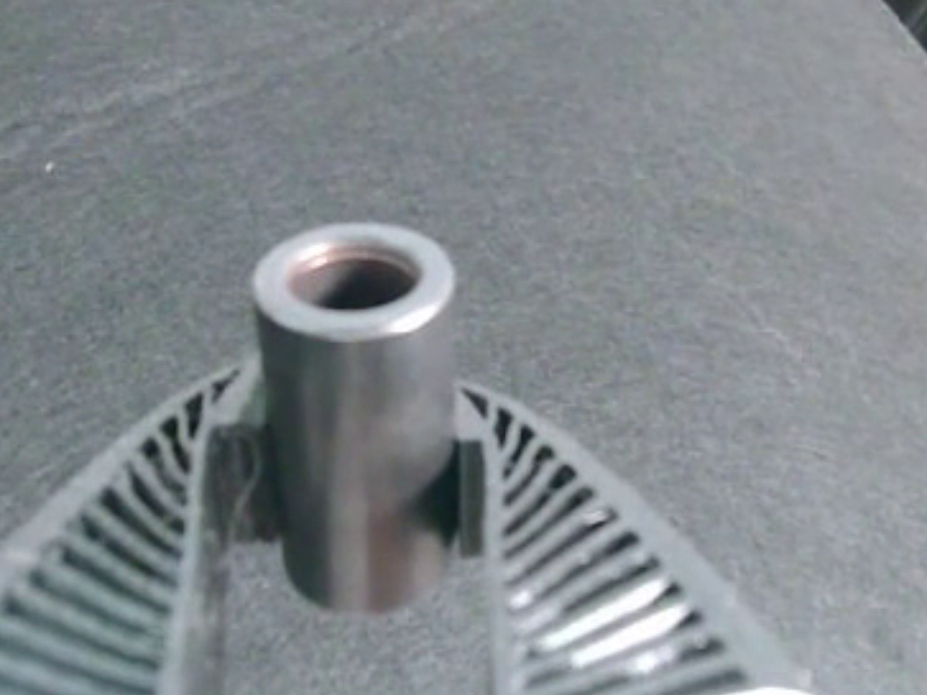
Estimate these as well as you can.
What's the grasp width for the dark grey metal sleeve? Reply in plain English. 20mm wide.
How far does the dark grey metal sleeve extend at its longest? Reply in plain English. It's about 44mm long.
